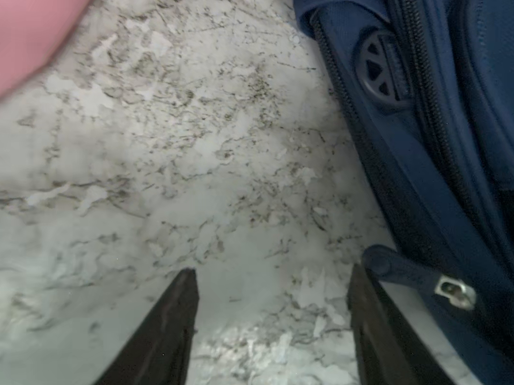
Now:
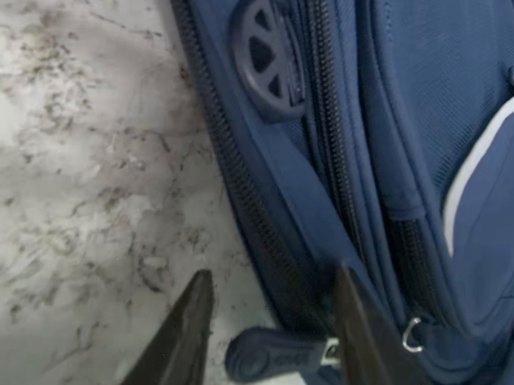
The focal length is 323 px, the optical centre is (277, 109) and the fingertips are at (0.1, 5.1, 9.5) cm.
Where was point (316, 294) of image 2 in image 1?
[430, 238]
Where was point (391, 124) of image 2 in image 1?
[488, 112]
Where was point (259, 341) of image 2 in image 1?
[384, 253]
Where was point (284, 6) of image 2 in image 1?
[391, 36]
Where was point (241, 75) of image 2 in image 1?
[362, 84]
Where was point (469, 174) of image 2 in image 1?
out of view
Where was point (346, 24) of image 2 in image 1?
[441, 41]
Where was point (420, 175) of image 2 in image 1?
out of view
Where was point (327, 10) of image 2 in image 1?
[423, 34]
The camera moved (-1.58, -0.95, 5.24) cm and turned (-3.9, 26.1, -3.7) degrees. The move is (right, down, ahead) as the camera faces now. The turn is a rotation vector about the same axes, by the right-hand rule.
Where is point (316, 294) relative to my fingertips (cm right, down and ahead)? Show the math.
Match in image 1: (430, 238)
Lens distortion: small
Without the rotation = (430, 238) rotated by (3.9, -26.1, 3.7) degrees = (264, 207)
Disparity in y = 207 − 294 = -87 px
Pixels from centre = 207 − 109 = 98 px
Depth = (focal length × move down − pixels from centre × move ahead) ÷ disparity = (323 × (-0.95) − 98 × 5.24) ÷ (-87) = (-306.85 − 513.52) ÷ (-87) = -820.37 ÷ (-87) = 9.4 cm
Right of the camera ≈ 1.1 cm
Down from the camera ≈ 5.1 cm
Offset = (right, down, depth) − fingertips = (1.1, 5.1, 9.4) − (0.1, 5.1, 9.5) = (1.0, 0.0, -0.1) cm
Between the fingers? yes
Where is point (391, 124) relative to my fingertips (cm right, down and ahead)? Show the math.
Match in image 1: (488, 112)
Lens distortion: small
Without the rotation = (488, 112) rotated by (3.9, -26.1, 3.7) degrees = (317, 98)
Disparity in x = 317 − 391 = -74 px
Pixels from centre = 317 − 277 = 40 px
Depth = (focal length × move right − pixels from centre × move ahead) ÷ disparity = (323 × (-1.58) − 40 × 5.24) ÷ (-74) = (-510.34 − 209.6) ÷ (-74) = -719.94 ÷ (-74) = 9.7 cm
Right of the camera = (x − centre x) × depth ÷ focal length = (391 − 277) × 9.7 ÷ 323 = 3.4 cm
Down from the camera = (y − centre y) × depth ÷ focal length = (124 − 109) × 9.7 ÷ 323 = 0.5 cm
Offset = (right, down, depth) − fingertips = (3.4, 0.5, 9.7) − (0.1, 5.1, 9.5) = (3.3, -4.6, 0.2) cm
Between the fingers? no
